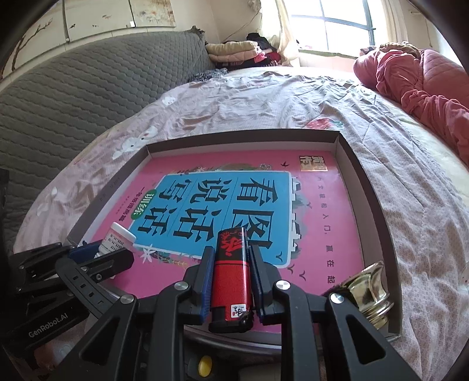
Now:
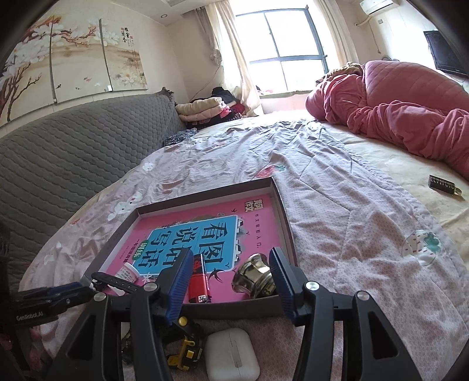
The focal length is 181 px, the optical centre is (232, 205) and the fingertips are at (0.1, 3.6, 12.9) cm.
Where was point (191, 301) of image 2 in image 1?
[217, 311]
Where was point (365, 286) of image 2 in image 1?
[432, 317]
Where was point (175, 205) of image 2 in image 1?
[198, 145]
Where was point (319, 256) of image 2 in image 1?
[401, 267]
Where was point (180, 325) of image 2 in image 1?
[200, 375]
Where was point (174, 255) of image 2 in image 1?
[193, 221]
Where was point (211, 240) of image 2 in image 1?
[252, 206]
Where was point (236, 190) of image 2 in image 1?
[285, 136]
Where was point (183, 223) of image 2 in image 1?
[209, 171]
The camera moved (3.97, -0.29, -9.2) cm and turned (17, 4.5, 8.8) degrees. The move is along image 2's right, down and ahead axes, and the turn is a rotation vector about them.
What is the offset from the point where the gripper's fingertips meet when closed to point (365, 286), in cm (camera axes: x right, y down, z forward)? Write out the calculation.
Same point in image 1: (432, 317)
Lens distortion: too large to triangulate
Estimated depth ≈ 12.7 cm
Right of the camera ≈ 13.1 cm
Down from the camera ≈ 8.0 cm
Offset = (right, down, depth) - fingertips = (13.1, 8.0, 12.7) - (0.1, 3.6, 12.9) = (13.0, 4.4, -0.2) cm
Between the fingers? no
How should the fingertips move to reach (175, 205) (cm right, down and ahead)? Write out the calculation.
Same point in image 1: (198, 145)
Lens distortion: small
With the camera's turn undone = (198, 145) rotated by (-17, -4.5, -8.8) degrees = (180, 207)
Disparity in x = 180 - 175 = 5 px, too small to triangulate
Estimated depth ≈ 35.5 cm
Right of the camera ≈ -11.7 cm
Down from the camera ≈ 0.1 cm
Offset = (right, down, depth) - fingertips = (-11.7, 0.1, 35.5) - (0.1, 3.6, 12.9) = (-11.8, -3.5, 22.6) cm
Between the fingers? no
